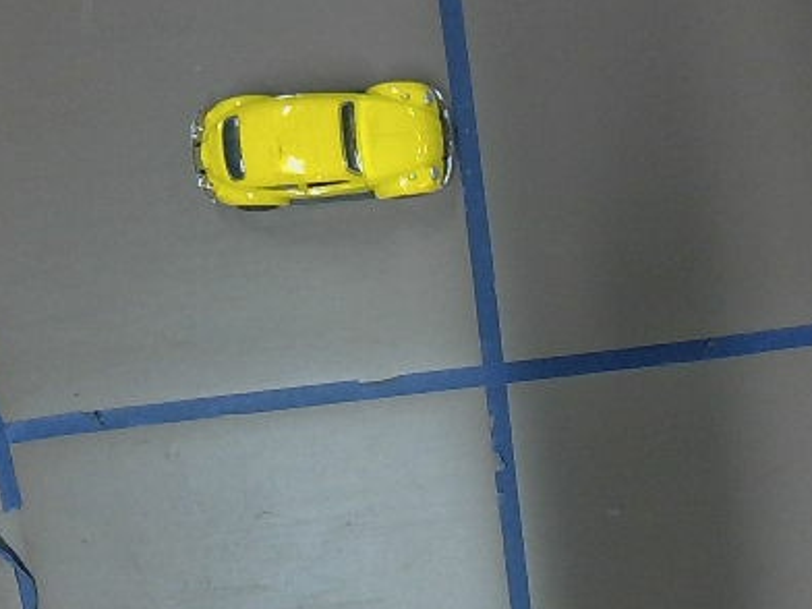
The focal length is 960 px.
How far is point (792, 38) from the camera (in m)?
0.425
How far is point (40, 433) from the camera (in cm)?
46.3
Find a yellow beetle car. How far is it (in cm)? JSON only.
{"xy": [320, 146], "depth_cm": 40.8}
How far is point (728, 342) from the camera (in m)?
0.452
